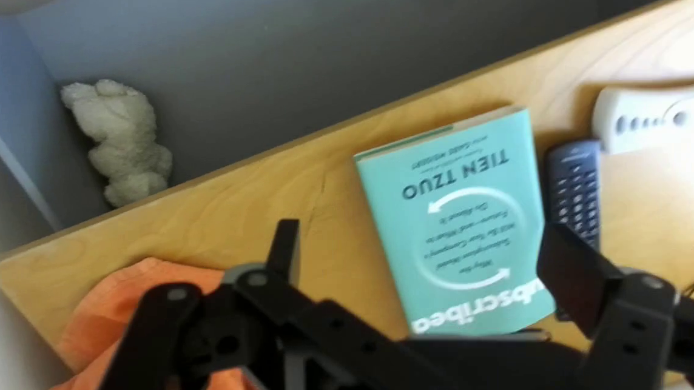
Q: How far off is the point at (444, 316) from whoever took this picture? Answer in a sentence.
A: I'd estimate 47.4 centimeters.
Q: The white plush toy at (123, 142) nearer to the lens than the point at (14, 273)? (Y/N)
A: N
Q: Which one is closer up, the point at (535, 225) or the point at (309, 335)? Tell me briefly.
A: the point at (309, 335)
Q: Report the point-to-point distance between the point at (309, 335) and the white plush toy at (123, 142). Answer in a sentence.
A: It's about 54.3 centimeters.
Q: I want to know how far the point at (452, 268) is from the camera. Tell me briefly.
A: Close to 45.1 centimeters.
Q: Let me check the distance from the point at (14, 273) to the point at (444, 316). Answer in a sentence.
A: That's roughly 43.2 centimeters.
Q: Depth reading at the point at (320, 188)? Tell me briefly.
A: 42.8 centimeters.
